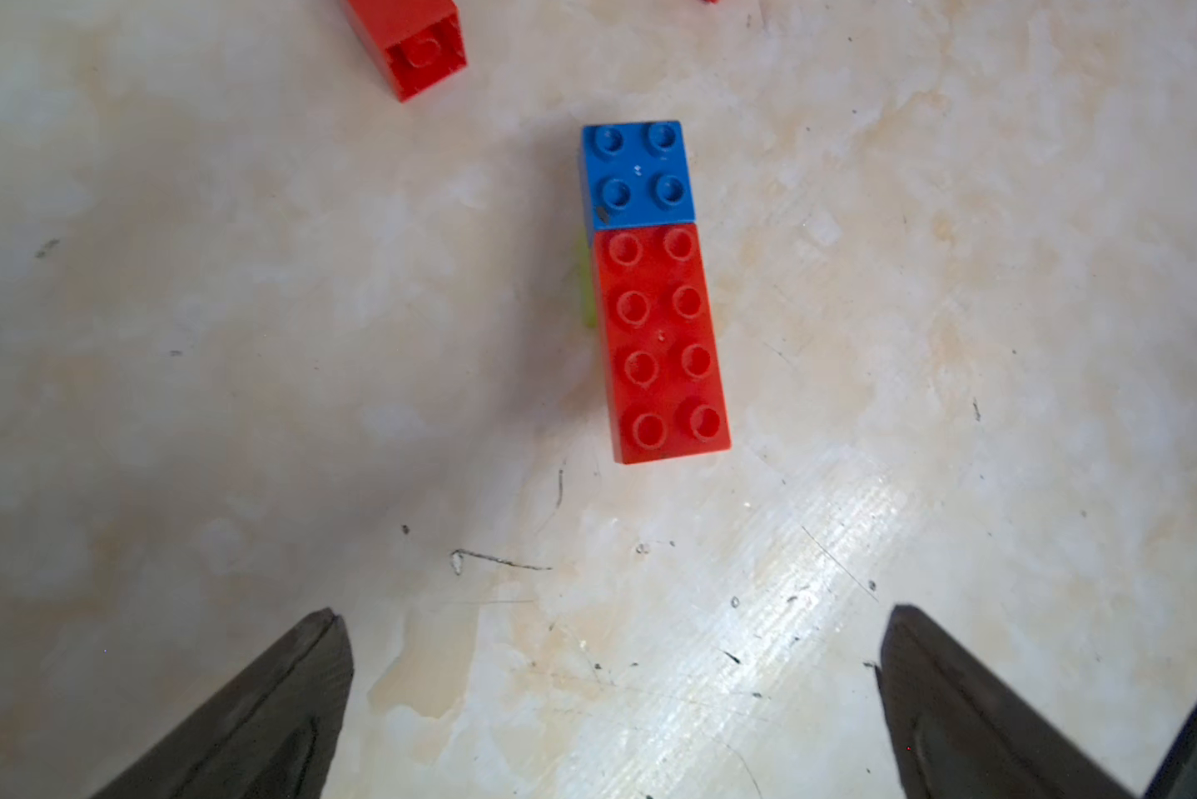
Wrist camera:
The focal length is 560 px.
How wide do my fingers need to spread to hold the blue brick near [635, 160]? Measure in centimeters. Roughly 3.3 centimeters.
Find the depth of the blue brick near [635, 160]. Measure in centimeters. Roughly 17.2 centimeters.
